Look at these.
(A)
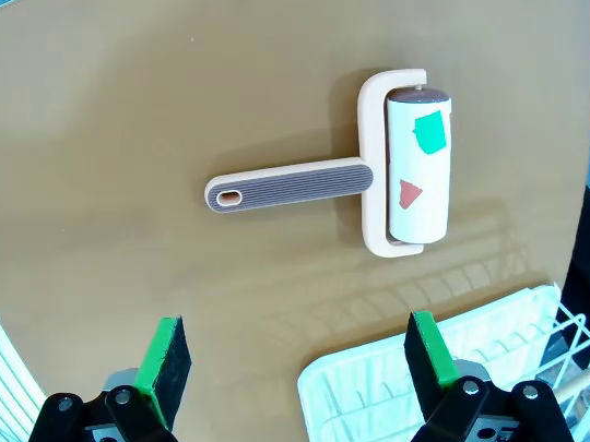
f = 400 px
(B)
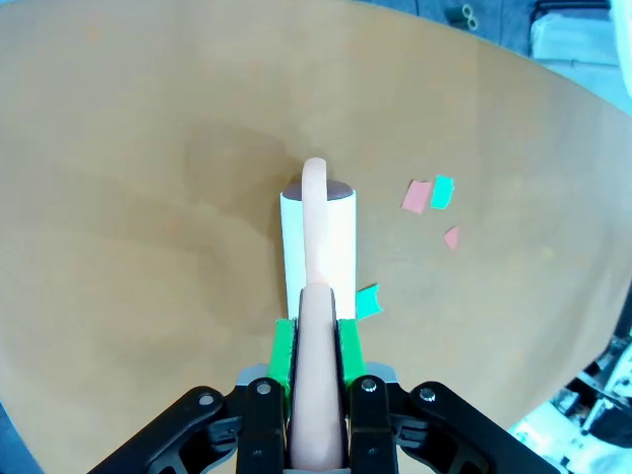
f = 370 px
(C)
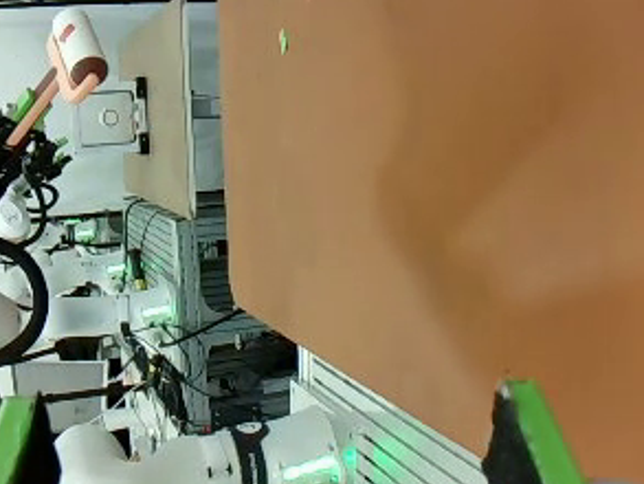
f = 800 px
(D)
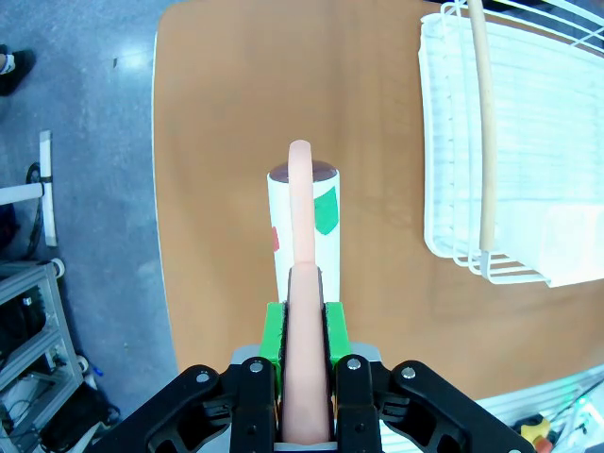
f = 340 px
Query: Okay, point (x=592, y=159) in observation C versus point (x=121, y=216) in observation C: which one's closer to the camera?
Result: point (x=592, y=159) in observation C
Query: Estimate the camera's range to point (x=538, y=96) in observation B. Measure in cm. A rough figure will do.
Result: about 31 cm
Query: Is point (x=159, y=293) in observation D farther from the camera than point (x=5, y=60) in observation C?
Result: no
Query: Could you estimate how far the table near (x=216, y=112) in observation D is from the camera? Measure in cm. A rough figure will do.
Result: about 38 cm
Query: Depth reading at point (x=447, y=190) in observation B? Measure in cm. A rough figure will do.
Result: about 28 cm
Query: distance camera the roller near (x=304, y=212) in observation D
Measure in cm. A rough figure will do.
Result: about 15 cm
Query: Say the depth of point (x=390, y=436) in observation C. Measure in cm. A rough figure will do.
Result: about 97 cm
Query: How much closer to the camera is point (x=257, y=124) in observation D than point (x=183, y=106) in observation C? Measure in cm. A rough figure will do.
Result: 183 cm
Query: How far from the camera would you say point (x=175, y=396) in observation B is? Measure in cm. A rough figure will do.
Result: about 23 cm
